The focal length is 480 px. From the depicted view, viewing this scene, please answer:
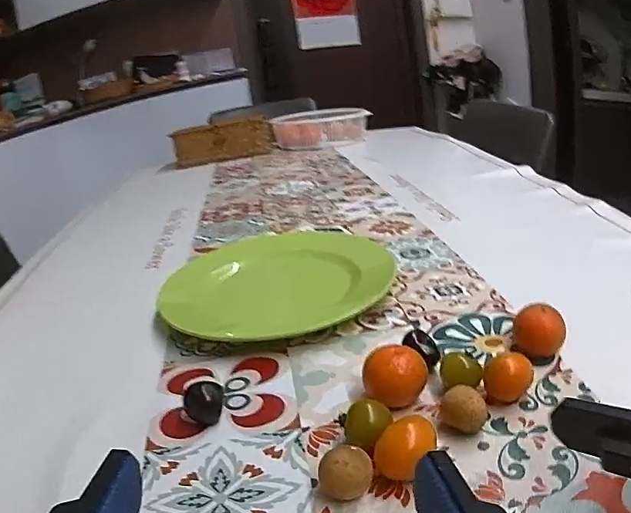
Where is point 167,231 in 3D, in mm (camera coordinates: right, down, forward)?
(-220, -41, 689)

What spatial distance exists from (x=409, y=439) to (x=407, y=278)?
23.9 cm

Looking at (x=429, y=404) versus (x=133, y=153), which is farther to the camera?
(x=133, y=153)

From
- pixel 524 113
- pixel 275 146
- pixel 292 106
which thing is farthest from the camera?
pixel 292 106

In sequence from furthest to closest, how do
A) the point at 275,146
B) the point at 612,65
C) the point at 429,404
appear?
the point at 612,65 → the point at 275,146 → the point at 429,404

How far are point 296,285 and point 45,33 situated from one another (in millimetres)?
2311

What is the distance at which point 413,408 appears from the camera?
276 millimetres

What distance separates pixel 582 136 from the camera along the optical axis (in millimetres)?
1912

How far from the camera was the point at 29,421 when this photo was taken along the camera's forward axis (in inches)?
11.70

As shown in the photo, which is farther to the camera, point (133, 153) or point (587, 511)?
point (133, 153)

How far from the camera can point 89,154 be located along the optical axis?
2031 millimetres

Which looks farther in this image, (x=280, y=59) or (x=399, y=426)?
(x=280, y=59)

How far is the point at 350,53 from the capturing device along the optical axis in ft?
8.187

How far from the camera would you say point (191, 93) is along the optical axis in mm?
2031

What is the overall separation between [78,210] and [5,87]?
0.921 meters

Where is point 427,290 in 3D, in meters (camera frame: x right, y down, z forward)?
(0.101, 0.029, 0.418)

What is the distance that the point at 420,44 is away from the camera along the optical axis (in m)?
2.361

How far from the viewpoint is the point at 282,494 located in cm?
22.4

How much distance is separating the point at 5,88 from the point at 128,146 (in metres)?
0.860

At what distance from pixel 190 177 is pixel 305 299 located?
2.464ft

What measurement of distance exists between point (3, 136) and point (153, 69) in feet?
3.047

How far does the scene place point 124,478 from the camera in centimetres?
9.4

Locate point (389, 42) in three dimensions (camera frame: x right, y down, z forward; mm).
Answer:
(434, -1232, 2494)
